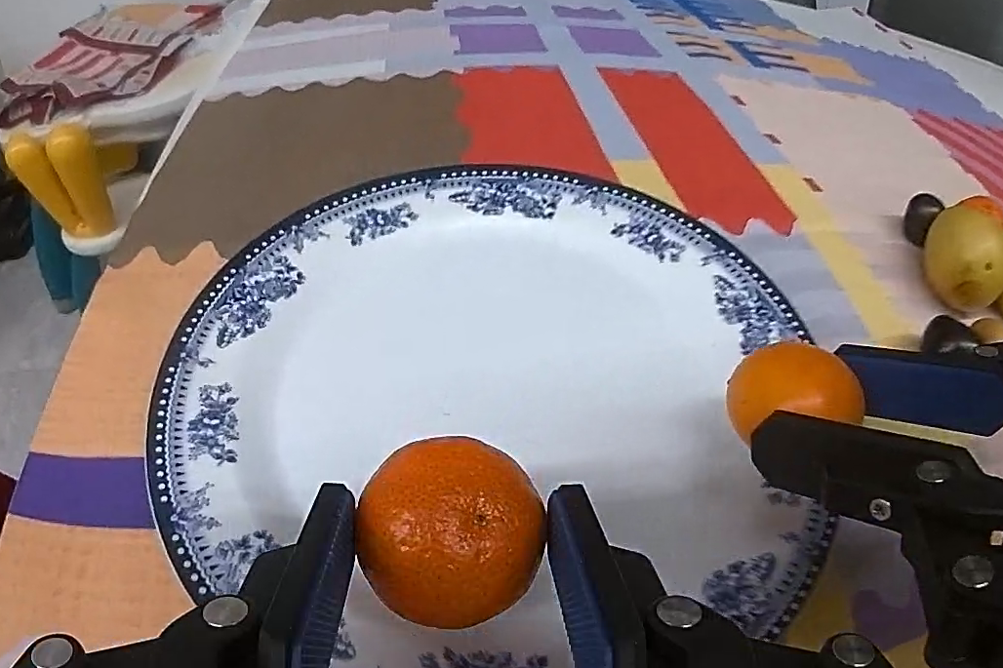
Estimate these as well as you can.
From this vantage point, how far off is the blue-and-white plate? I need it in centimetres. Estimated at 20.0 cm.
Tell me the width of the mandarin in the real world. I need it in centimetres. roughly 3.6 cm
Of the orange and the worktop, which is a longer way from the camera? The worktop, I'd say.
